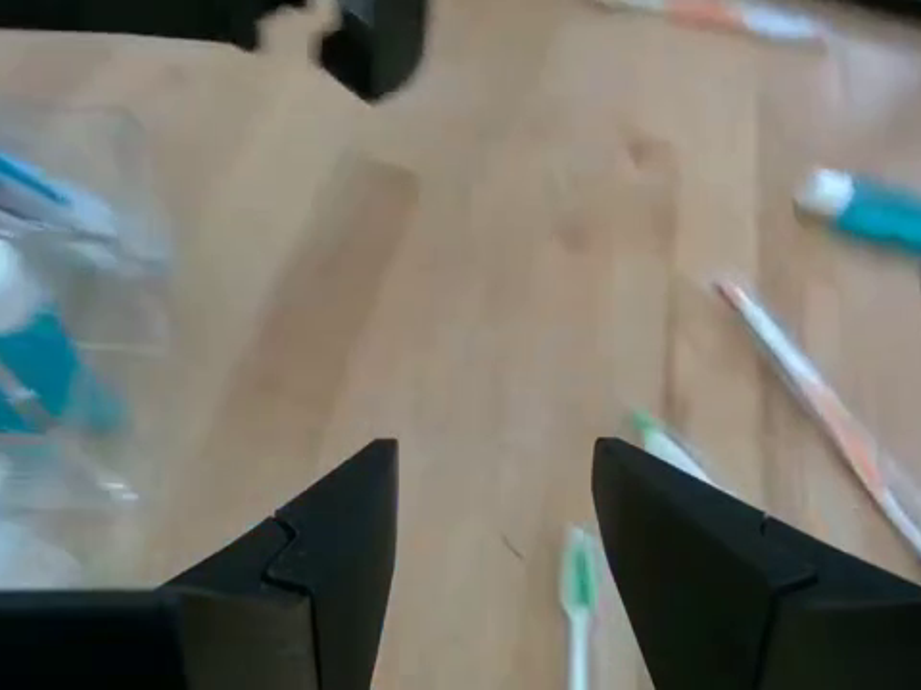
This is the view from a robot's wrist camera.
1. Tell me how far the end effector's fingertips are from the green toothbrush at [580, 543]. (in inches) Round it. Digits only.
6
